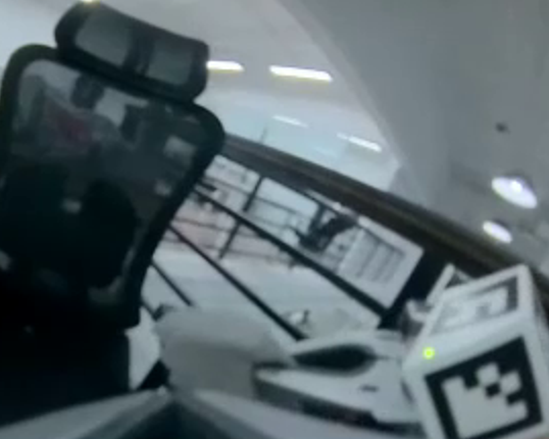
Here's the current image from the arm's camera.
<question>Need depth of the chair at (x=62, y=237) from the camera. (Unit: feet) Answer in a sentence.</question>
<answer>The z-distance from the camera to the chair at (x=62, y=237) is 1.8 feet.</answer>
<question>Is the spot at (x=364, y=74) located more distant from the camera compared to the spot at (x=201, y=148)? (yes/no)</question>
<answer>yes</answer>
<question>Tell me whether the spot at (x=247, y=29) is closer to the camera than the spot at (x=305, y=109). (yes/no)</question>
<answer>yes</answer>
<question>The chair at (x=62, y=237) to the spot at (x=364, y=74), how far? (Unit: feet) Answer in a sentence.</question>
<answer>Going straight from the chair at (x=62, y=237) to the spot at (x=364, y=74) covers 9.9 feet.</answer>
<question>What's nearer the camera in this picture, the spot at (x=131, y=278) or the spot at (x=366, y=160)? Answer in a sentence.</question>
<answer>Looking at the spot at (x=131, y=278) and the spot at (x=366, y=160), what sits nearer the lens is the spot at (x=131, y=278).</answer>
<question>does the camera sit more than 30 feet from the spot at (x=313, y=152)
(yes/no)</question>
<answer>no</answer>
